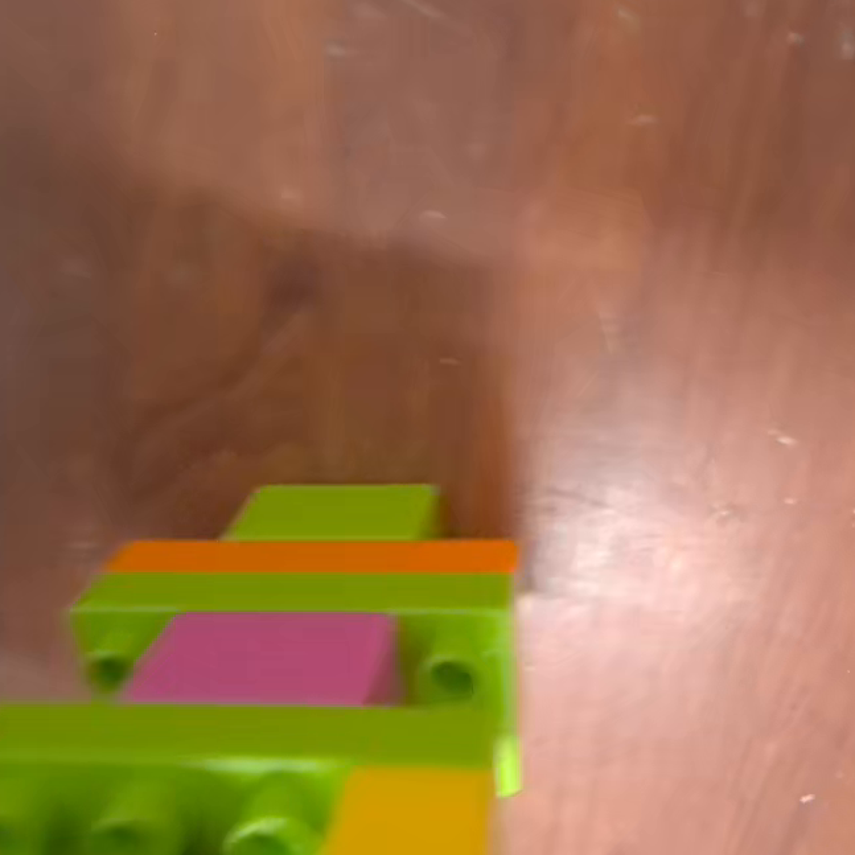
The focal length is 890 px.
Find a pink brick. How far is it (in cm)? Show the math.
Location: (226, 658)
Edge pixels: (140, 659), (395, 659)
Apparent size = 395 - 140 = 255 px
Physical size ~ 3.2 cm
Distance from the camera = focal length * physical size / apparent size = 890 * 3.2 / 255 = 11.2 cm
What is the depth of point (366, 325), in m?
0.144
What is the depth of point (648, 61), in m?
0.124
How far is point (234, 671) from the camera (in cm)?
10.8
